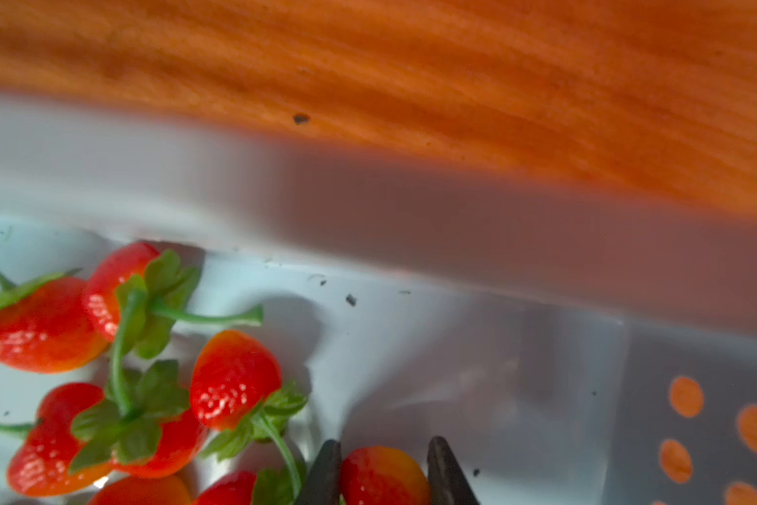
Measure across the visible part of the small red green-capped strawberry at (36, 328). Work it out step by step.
Actual size ≈ 2.1 cm
Edges: (25, 297), (53, 373)
Size in pixels = √((53 - 25)² + (373 - 297)²) = 81 px
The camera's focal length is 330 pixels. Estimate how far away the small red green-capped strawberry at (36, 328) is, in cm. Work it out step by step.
Distance from the camera = focal length × actual size / size in pixels = 330 × 2.1 / 81 = 8.6 cm
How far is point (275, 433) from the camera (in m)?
0.093
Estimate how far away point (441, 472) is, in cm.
7.9
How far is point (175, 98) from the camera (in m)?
0.101
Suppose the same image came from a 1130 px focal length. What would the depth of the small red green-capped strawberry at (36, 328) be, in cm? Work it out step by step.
Distance from the camera = focal length × actual size / size in pixels = 1130 × 2.1 / 81 = 29.3 cm
